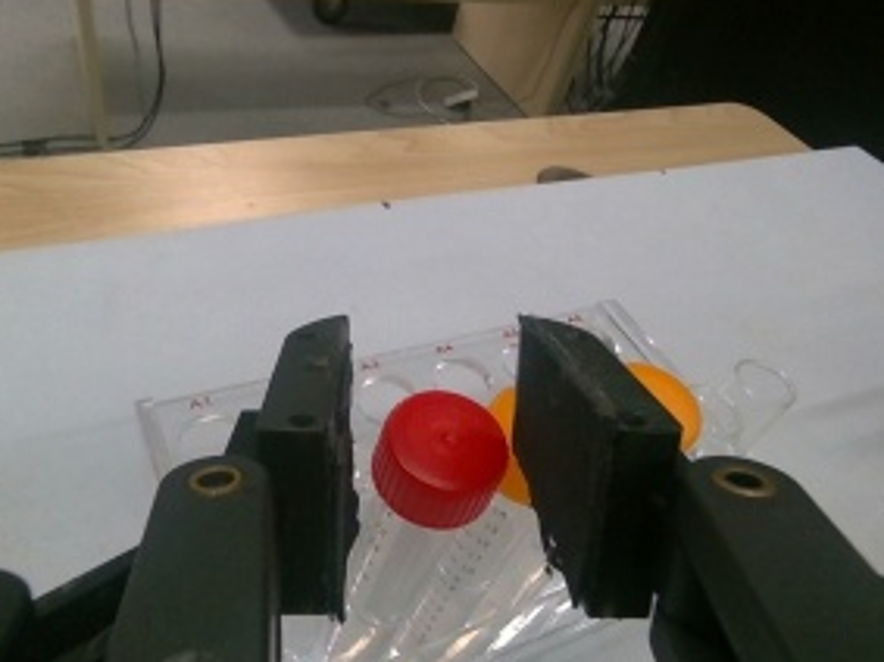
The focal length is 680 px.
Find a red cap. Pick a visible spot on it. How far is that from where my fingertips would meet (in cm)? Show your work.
Where the fingertips would meet: at (425, 377), depth ≈ 11.2 cm
Red cap: at (442, 451), depth ≈ 9.3 cm
Ahead = object depth - fingertip depth = 9.3 - 11.2 = -1.9 cm
Right of the fingertips ≈ 0.1 cm
Down from the fingertips ≈ 1.0 cm
Total distance = sqrt(ahead^2 + right^2 + down^2) = sqrt((-1.9)^2 + 0.1^2 + 1.0^2) = 2.1 cm
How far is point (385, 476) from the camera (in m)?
0.095
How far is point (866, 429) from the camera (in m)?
0.310
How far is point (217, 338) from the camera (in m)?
0.284
